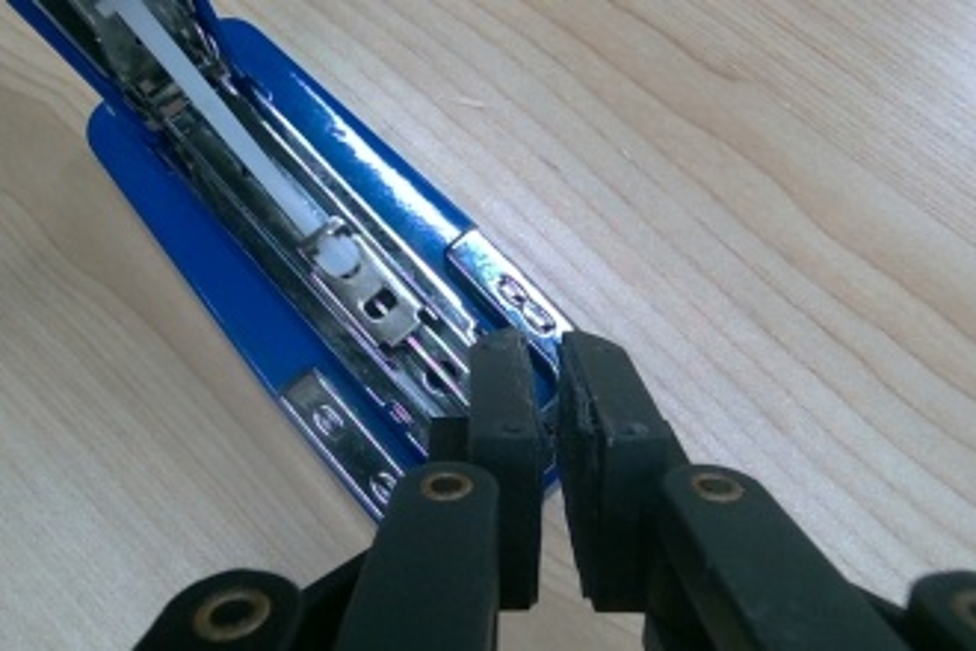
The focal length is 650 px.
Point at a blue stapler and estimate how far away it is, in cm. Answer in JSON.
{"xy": [350, 276], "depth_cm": 11.7}
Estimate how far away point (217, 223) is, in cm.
12.5
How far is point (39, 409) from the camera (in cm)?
14.3
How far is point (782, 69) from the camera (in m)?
0.157
